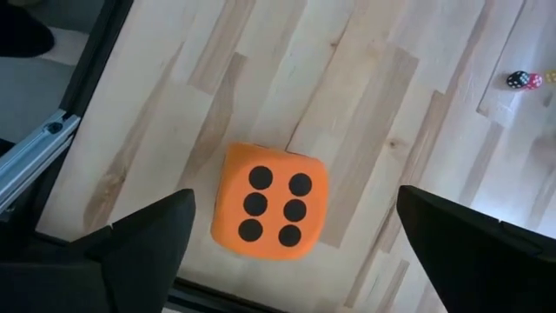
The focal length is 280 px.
Which horizontal direction does the orange die take toward the dice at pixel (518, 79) in this image, right or left?
A. right
B. left
=> A
Is the orange die too wide to go between the gripper's fingers at their full opening of 0.06m?
A. No
B. Yes
=> B
To end up at the orange die, does the dice have to move farther from the camera or closer to it?
A. farther
B. closer
=> B
relative to the orange die, is the dice down or up in the photo
A. up
B. down
=> A
